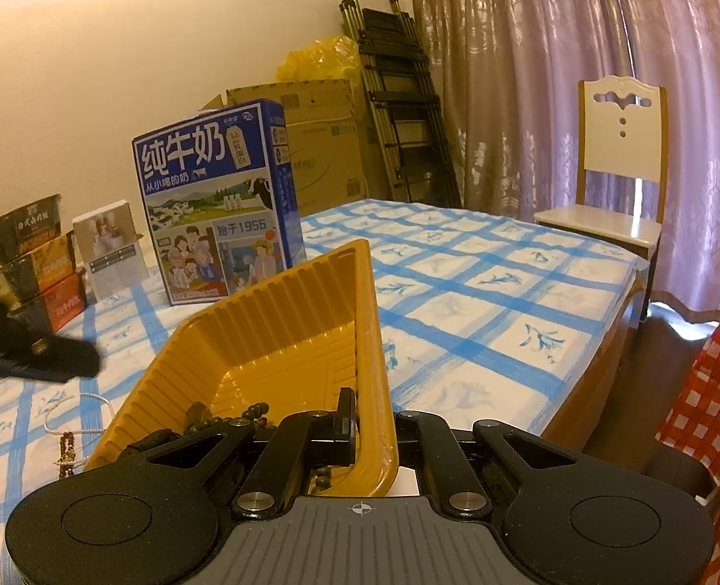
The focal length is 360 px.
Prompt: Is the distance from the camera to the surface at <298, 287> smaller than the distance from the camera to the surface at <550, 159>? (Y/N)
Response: Y

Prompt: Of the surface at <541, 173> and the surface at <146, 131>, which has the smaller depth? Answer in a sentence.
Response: It's the surface at <146, 131>.

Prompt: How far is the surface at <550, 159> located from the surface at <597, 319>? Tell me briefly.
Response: Estimated: 1.32 metres.

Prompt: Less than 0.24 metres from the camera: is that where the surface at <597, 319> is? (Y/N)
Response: N

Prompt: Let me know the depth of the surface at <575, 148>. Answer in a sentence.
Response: It's roughly 1.24 metres from the lens.

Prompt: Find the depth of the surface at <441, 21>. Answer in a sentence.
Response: It's 1.49 metres away.

